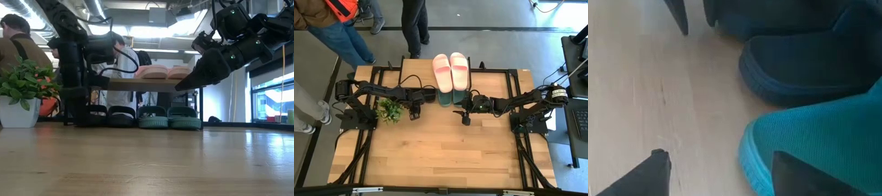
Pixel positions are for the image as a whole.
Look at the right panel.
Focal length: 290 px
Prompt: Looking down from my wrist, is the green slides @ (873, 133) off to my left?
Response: No.

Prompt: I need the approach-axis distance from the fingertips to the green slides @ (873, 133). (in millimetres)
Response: 114

